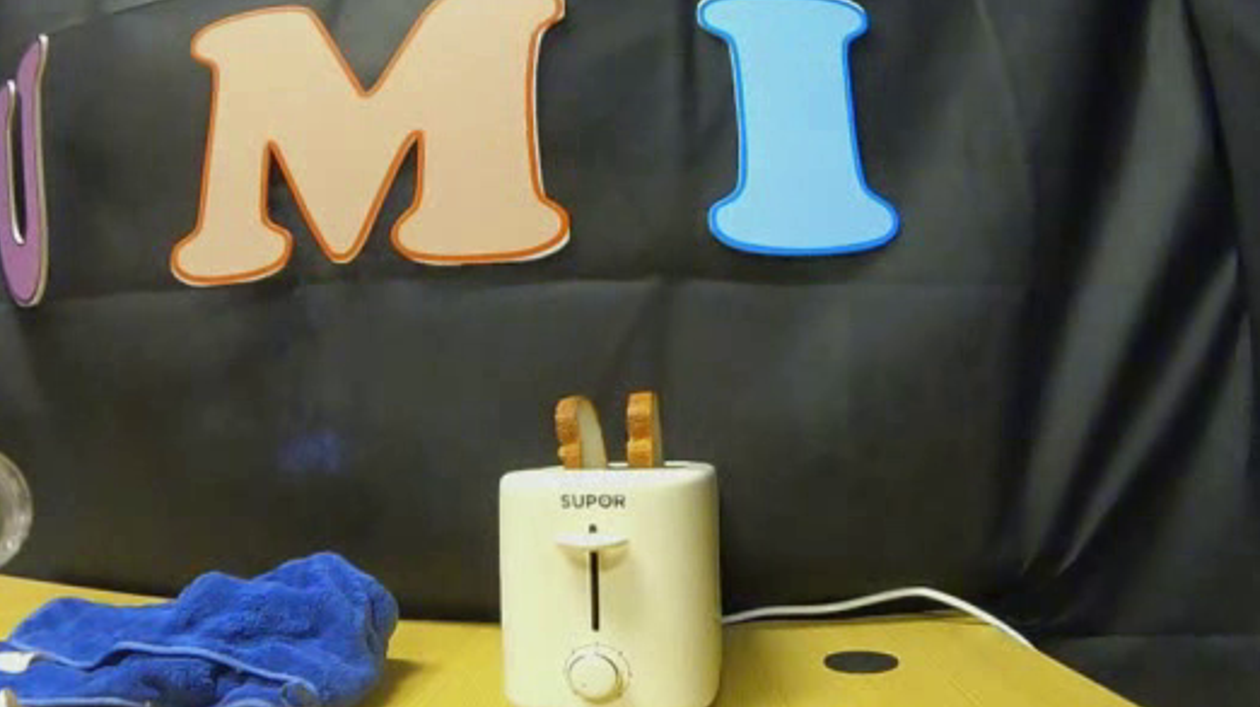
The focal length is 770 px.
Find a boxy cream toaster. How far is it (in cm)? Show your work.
Pixel: (607, 573)
Opposite edges: (497, 565), (717, 557)
Size in pixels = sqrt((717 - 497)**2 + (565 - 557)**2) = 220 px
Actual size ~ 13.2 cm
Distance = focal length * actual size / size in pixels = 770 * 13.2 / 220 = 46.2 cm
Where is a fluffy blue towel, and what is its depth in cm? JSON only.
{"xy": [261, 645], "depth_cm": 43.5}
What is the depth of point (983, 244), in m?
0.652
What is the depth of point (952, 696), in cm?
46.5
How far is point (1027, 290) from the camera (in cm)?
64.9
